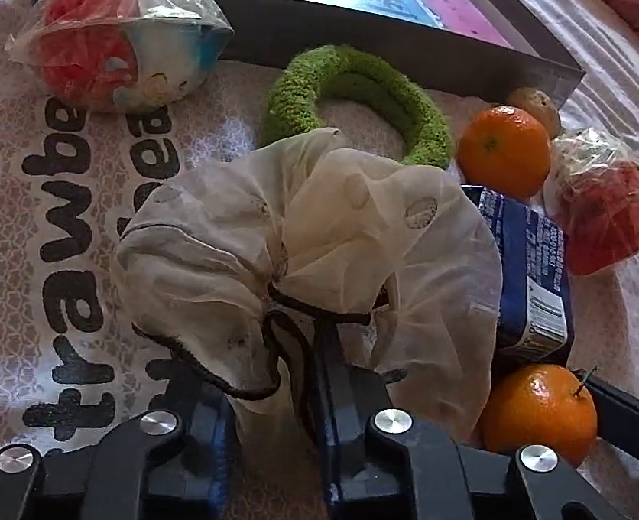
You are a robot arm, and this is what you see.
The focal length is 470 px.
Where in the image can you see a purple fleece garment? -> No purple fleece garment in view, so I can't say.
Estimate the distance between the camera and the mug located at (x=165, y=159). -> I can't see the mug here.
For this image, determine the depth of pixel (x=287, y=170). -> 0.102 metres.
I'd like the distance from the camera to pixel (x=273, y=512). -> 0.101 metres.
